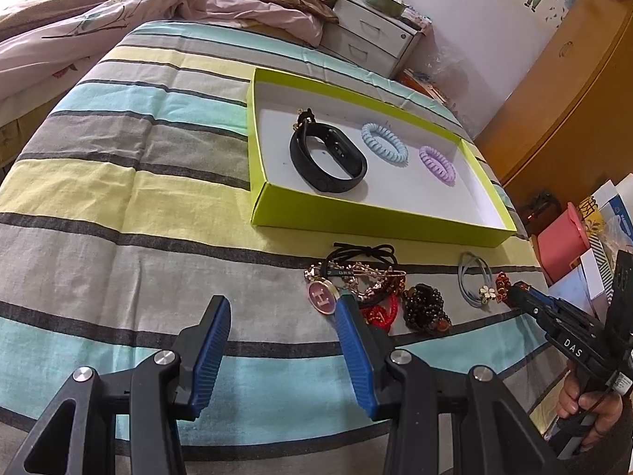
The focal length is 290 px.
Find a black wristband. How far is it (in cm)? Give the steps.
Location: (341, 148)
Endpoints: (294, 131), (357, 184)
Apparent span = √((357 − 294)² + (184 − 131)²) = 82 px
Actual span ≈ 6.1 cm
Distance from the camera = focal length × actual span ÷ apparent span = 290 × 6.1 ÷ 82 = 21.6 cm
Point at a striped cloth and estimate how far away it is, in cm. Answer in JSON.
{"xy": [111, 235], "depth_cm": 13.0}
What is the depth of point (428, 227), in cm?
19.1
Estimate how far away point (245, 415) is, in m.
0.106
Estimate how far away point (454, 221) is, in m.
0.189
